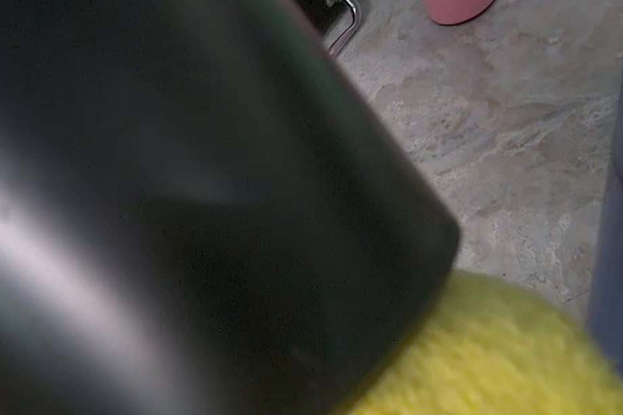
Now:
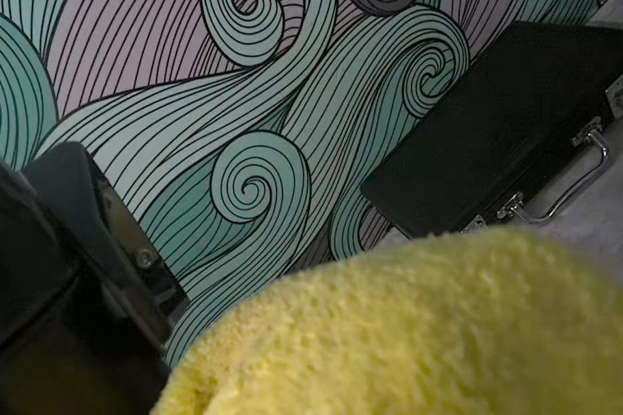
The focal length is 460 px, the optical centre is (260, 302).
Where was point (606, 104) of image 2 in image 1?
out of view
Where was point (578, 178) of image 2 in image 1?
[335, 41]
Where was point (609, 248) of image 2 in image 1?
[368, 96]
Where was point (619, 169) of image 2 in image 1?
[369, 27]
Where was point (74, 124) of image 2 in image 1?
out of view
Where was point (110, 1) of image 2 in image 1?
out of view
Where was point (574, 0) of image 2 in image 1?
out of view
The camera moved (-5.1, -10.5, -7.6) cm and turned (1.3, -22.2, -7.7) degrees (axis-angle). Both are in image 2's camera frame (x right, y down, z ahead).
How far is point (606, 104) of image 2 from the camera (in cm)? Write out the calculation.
Match in image 1: out of view, so can't triangulate
Depth: about 50.6 cm
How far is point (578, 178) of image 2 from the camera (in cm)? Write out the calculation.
Match in image 1: (335, 41)
Lens distortion: small, but non-square pixels can throw off triangulation
Depth: about 52.3 cm
